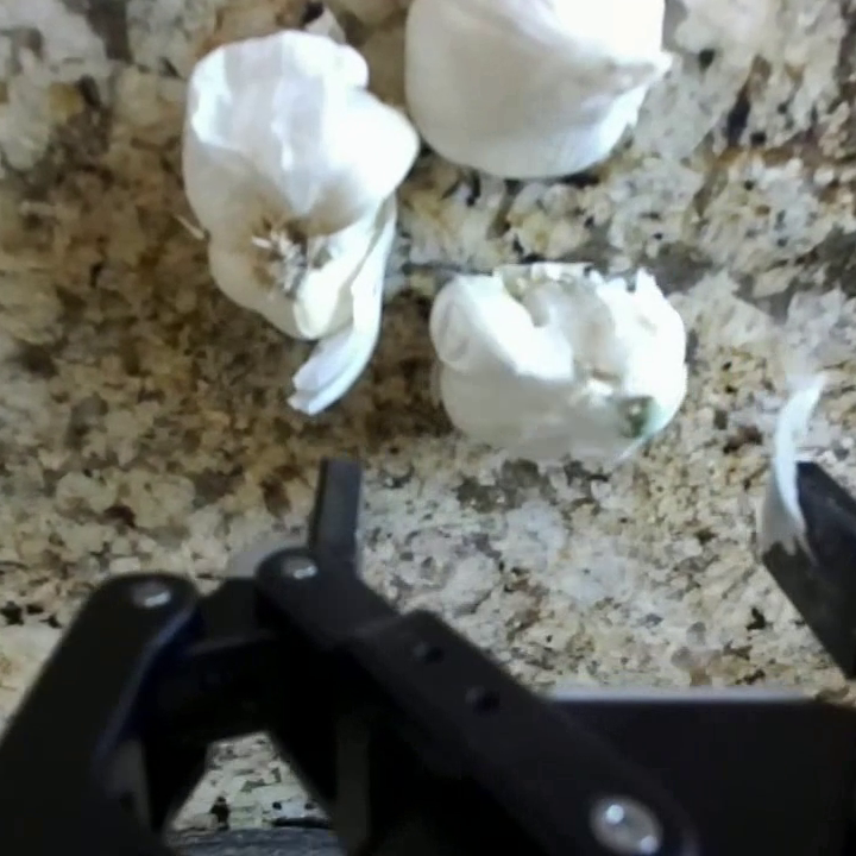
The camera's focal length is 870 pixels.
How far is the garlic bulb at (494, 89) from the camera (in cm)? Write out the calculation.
Physical span ≈ 4.3 cm
Opposite edges: (406, 89), (648, 89)
Span in the image = 648 - 406 = 242 px
Depth = focal length · physical span / span in the image = 870 · 4.3 / 242 = 15.5 cm
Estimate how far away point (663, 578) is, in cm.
25.5
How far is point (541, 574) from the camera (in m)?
0.250
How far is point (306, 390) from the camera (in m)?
0.178
